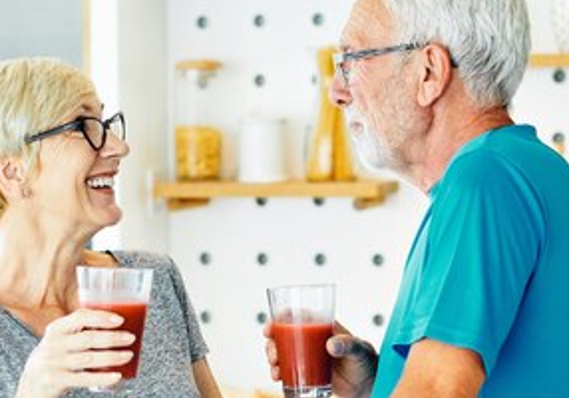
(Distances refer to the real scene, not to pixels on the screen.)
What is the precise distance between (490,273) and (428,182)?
1.01 ft

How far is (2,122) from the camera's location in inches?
87.9

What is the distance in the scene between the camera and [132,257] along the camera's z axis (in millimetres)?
2443

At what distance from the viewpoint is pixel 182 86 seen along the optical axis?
4152 millimetres

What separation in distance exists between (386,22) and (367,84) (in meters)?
0.08

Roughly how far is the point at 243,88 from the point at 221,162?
195 mm

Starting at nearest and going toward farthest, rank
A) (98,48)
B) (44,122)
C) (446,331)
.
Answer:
(446,331)
(44,122)
(98,48)

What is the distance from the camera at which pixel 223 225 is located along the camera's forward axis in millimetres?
4173

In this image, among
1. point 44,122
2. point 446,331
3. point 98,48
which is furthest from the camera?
point 98,48

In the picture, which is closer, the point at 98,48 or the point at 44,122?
the point at 44,122

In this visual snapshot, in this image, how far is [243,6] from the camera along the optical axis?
4.15 m

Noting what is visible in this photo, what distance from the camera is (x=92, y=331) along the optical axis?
1872 mm

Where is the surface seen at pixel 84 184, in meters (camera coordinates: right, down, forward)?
(-0.28, -0.02, 2.28)

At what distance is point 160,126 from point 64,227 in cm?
186

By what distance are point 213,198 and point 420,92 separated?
6.69ft

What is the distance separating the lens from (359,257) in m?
4.10

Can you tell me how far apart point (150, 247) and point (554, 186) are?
2.14m

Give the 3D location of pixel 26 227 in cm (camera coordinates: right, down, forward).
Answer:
(-36, 4, 226)

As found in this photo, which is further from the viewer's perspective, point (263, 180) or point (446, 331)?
point (263, 180)

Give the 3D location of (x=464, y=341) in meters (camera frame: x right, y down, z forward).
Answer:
(0.20, 0.16, 1.83)

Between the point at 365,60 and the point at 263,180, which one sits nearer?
the point at 365,60

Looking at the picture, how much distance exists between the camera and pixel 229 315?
4.17 meters

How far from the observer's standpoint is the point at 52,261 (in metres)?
2.27
